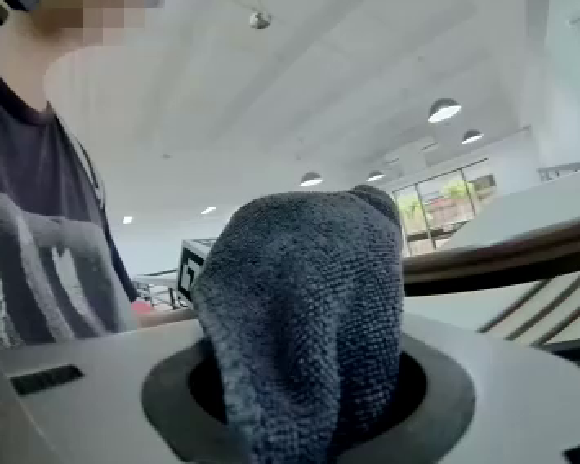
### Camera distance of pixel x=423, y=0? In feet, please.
~6.5 feet

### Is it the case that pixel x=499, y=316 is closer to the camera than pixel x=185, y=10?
yes

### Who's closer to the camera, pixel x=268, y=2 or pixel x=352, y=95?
pixel x=268, y=2

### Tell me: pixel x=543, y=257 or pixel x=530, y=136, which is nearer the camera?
pixel x=543, y=257

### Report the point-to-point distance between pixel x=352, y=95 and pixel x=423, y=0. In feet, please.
~6.6 feet

